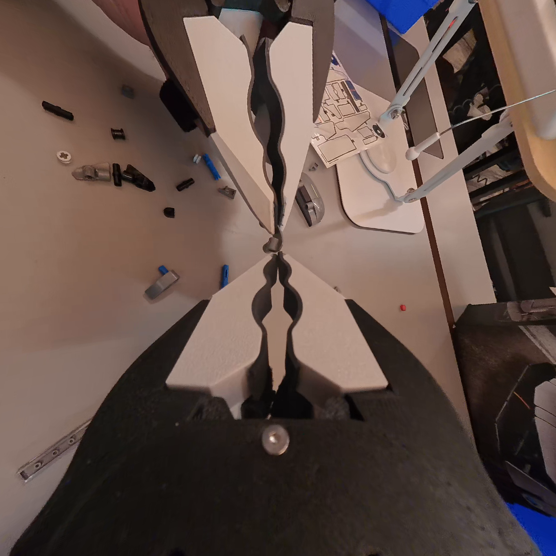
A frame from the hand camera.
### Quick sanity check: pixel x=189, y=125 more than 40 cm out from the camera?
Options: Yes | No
No

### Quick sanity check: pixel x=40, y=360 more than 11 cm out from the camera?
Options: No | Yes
Yes

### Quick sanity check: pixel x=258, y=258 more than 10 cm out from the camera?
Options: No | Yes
Yes

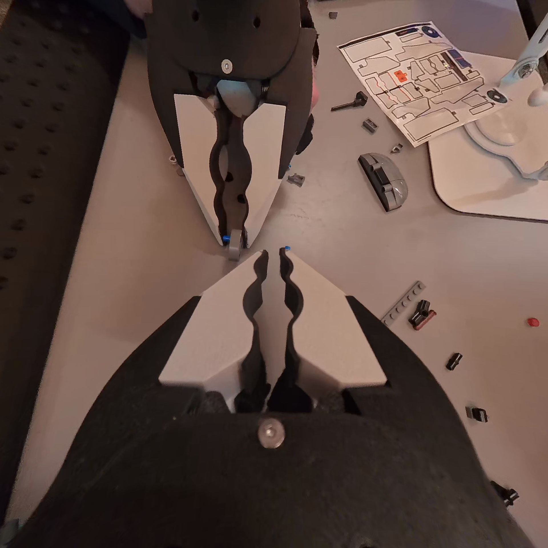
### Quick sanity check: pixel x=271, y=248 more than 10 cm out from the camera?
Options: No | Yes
Yes

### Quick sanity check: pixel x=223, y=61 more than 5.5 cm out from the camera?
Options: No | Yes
Yes

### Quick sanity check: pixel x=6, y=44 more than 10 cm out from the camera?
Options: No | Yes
Yes

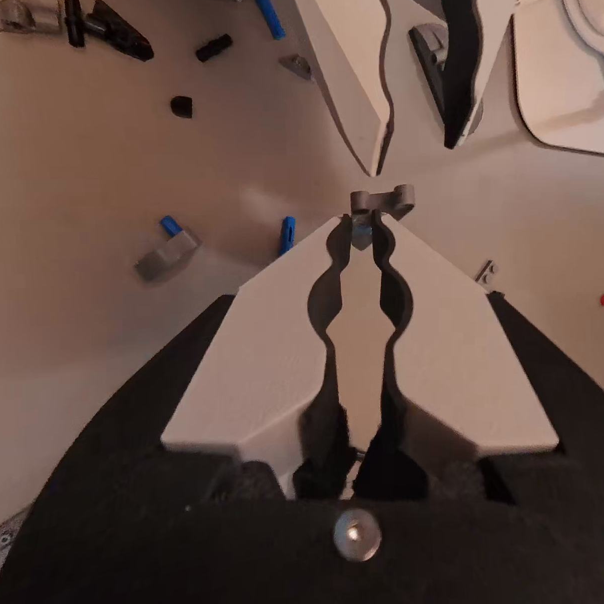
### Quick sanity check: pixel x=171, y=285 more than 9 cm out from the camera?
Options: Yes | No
Yes

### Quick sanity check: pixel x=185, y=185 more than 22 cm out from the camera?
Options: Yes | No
No

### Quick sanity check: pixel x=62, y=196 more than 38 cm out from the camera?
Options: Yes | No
No

